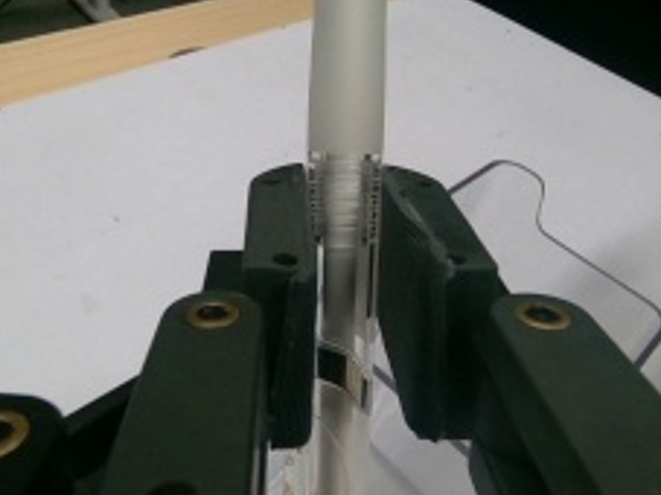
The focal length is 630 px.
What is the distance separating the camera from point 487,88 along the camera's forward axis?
0.431 m

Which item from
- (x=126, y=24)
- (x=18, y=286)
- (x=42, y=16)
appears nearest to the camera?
(x=18, y=286)

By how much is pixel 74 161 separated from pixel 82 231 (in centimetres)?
4.9

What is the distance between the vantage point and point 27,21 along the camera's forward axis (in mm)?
1591

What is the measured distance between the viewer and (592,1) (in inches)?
30.93

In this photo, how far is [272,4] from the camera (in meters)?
0.503

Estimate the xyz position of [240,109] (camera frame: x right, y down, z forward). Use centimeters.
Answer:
(-5.2, -7.9, 35.7)

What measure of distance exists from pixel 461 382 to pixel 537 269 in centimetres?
11.5

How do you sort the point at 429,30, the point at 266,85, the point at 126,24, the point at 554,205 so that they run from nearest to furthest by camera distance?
the point at 554,205 → the point at 266,85 → the point at 126,24 → the point at 429,30

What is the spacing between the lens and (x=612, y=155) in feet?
1.315

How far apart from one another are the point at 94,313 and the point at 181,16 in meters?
0.300

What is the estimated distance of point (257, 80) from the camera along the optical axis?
0.382 meters

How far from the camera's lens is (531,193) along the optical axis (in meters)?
0.186

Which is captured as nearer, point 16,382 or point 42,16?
point 16,382

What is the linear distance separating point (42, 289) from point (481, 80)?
32.0 centimetres

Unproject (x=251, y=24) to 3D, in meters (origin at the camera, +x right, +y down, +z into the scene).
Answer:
(-0.060, -0.171, 0.474)

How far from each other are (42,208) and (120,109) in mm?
86

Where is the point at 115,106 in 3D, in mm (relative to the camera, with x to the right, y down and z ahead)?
(-118, -77, 336)

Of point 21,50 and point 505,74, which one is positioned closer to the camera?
point 21,50

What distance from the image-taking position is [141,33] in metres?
0.436

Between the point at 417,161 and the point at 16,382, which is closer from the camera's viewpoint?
the point at 16,382

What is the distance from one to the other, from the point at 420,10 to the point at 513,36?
7.7cm

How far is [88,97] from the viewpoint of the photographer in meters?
0.337
